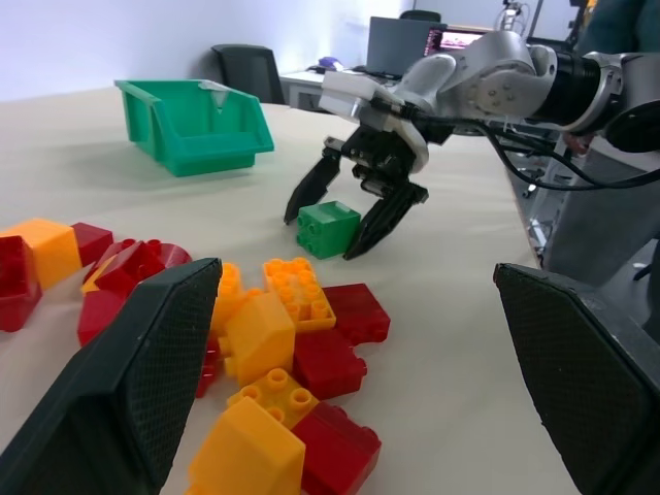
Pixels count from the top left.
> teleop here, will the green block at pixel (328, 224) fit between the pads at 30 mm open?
no
